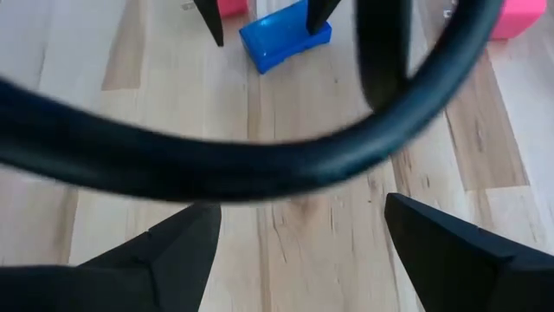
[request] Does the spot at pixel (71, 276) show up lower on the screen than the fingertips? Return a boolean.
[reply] True.
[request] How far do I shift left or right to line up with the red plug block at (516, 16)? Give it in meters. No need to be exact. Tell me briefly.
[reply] 0.15 metres right to line up with the red plug block at (516, 16).
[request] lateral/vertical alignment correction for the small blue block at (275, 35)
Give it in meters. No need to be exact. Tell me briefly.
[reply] Translate 0.02 metres left and 0.07 metres up.
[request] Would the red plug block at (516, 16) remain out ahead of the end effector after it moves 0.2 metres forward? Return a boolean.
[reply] False
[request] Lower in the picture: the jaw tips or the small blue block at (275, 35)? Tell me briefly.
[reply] The jaw tips are lower in the picture.
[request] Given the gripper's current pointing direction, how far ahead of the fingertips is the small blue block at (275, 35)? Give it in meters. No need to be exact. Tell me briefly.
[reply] Roughly 0.13 metres ahead of the tips.
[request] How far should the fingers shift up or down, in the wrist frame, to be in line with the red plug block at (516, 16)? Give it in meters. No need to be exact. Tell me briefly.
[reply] Shift 0.08 metres up to line up.
